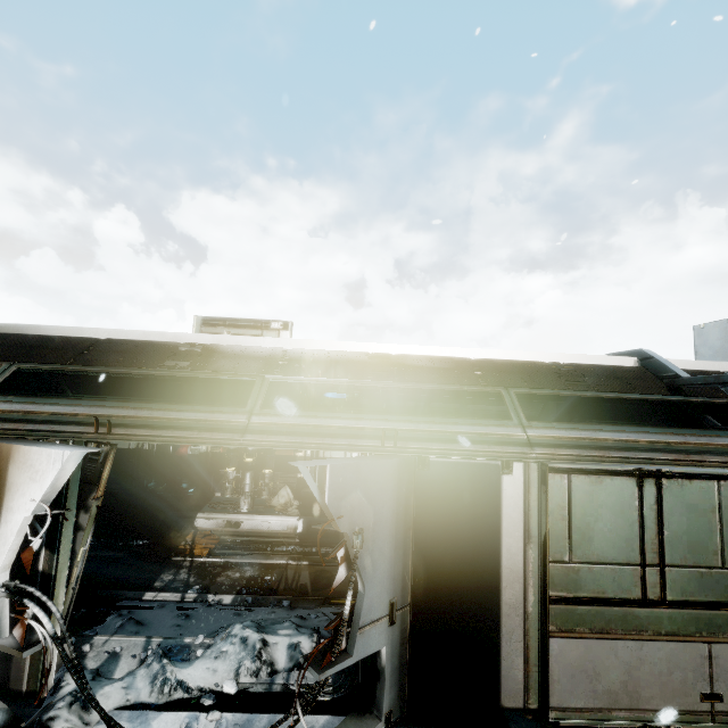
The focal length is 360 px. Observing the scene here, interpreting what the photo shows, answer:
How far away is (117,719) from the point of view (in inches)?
145

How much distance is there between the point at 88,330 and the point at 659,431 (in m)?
9.93

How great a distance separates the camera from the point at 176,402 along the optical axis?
438 inches

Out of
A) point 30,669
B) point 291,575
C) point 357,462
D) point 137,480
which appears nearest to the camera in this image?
point 357,462

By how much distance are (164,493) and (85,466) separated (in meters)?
8.98

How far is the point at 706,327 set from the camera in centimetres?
1361

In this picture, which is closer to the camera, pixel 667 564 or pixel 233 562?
pixel 667 564

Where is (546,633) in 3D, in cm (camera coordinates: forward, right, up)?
(405, 203, -299)

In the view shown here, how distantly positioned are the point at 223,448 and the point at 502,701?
10423 millimetres

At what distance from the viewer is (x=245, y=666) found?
4312 millimetres

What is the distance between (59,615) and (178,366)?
372 centimetres

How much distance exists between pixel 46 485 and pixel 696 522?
6911 millimetres

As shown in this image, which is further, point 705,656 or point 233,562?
point 233,562

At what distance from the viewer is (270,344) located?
24.2 ft

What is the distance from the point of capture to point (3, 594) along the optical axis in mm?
3428

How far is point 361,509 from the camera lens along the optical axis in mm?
3623

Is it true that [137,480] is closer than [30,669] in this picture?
No

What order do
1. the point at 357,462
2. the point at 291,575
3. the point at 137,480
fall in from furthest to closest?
the point at 137,480 → the point at 291,575 → the point at 357,462

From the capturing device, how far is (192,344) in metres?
7.06

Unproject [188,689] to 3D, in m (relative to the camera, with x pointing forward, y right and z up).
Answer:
(4.01, -1.94, -3.59)

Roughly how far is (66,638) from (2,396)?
124 inches

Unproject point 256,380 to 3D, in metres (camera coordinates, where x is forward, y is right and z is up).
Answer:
(5.27, -1.56, -0.24)

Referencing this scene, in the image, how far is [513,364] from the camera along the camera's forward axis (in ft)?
23.7
